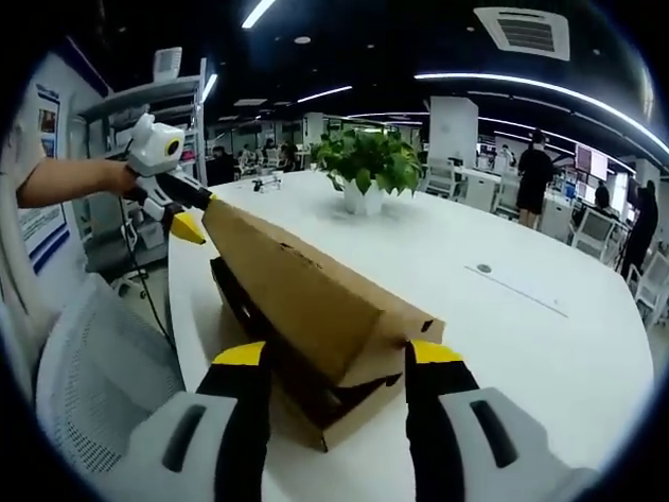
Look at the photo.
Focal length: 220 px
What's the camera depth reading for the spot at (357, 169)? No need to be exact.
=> 25 inches.
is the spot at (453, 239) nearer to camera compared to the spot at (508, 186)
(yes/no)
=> Yes.
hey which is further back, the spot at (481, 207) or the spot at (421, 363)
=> The spot at (481, 207).
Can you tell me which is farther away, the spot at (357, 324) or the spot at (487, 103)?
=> The spot at (487, 103).
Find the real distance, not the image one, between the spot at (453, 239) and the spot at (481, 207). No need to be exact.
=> 103 inches.
